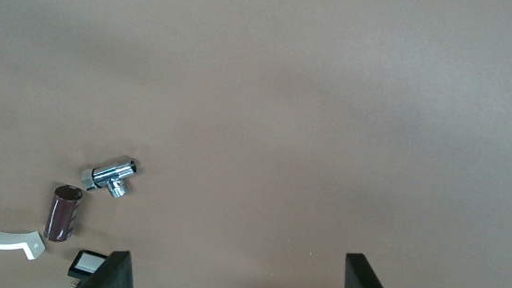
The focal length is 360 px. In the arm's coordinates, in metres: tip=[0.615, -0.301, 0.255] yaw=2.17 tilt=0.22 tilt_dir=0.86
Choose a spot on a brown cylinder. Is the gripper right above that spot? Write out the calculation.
Brown cylinder: pixel (64, 212)
Going straight down, the gripper lands at: (237, 122)
Gap right in the image ≈ -0.202 m
Gap up in the image ≈ -0.093 m
Image right, in the arm's axes = (cos(yaw), sin(yaw)) = (cos(2.17), sin(2.17)) = (-0.564, 0.826)
Image up, in the arm's axes = (-sin(yaw), cos(yaw)) = (-0.826, -0.564)
Move = gap right * image right + gap up * image up = -0.202 * (-0.564, 0.826) + (-0.093) * (-0.826, -0.564) = (0.191, -0.114) m
New position = tip + move = (0.615, -0.301) + (0.191, -0.114) = (0.806, -0.415) m
Length of the move = sqrt(0.191^2 + (-0.114)^2) = 0.222 m
Lined up (within 0.02 m)? 0.222 >= 0.02, so no
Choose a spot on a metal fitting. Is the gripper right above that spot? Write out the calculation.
Metal fitting: pixel (111, 178)
Going straight down, the gripper lands at: (237, 122)
Gap right in the image ≈ -0.144 m
Gap up in the image ≈ -0.055 m
Image right, in the arm's axes = (cos(yaw), sin(yaw)) = (cos(2.17), sin(2.17)) = (-0.564, 0.826)
Image up, in the arm's axes = (-sin(yaw), cos(yaw)) = (-0.826, -0.564)
Move = gap right * image right + gap up * image up = -0.144 * (-0.564, 0.826) + (-0.055) * (-0.826, -0.564) = (0.127, -0.088) m
New position = tip + move = (0.615, -0.301) + (0.127, -0.088) = (0.742, -0.389) m
Length of the move = sqrt(0.127^2 + (-0.088)^2) = 0.155 m
Lined up (within 0.02 m)? 0.155 >= 0.02, so no
